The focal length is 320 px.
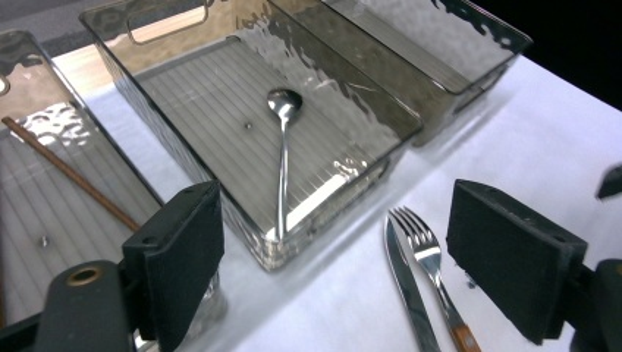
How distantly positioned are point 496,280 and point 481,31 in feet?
1.188

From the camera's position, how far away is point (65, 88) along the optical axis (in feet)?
0.973

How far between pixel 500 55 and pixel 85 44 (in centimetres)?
45.5

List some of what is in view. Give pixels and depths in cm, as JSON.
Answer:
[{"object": "spoon", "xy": [283, 140], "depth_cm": 31.2}, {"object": "thin brown stick", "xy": [69, 175], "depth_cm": 25.9}]

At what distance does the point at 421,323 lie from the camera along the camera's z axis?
0.772 ft

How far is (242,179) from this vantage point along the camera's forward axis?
284 millimetres

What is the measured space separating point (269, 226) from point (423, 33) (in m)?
0.324

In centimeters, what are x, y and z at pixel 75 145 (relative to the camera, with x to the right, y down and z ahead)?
(-20.9, -2.7, 28.0)

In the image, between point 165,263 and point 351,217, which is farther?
point 351,217

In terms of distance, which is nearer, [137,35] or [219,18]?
[137,35]

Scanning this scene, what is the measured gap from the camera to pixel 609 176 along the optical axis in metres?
0.199

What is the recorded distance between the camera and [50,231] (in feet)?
0.785

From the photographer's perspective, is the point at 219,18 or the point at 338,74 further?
the point at 219,18

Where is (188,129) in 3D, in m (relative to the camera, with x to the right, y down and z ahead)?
(-0.117, -0.045, 0.304)

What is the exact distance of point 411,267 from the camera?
0.840 feet

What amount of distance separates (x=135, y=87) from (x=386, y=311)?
0.251 m

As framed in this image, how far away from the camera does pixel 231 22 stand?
370 millimetres

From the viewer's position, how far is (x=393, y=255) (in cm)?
25.9
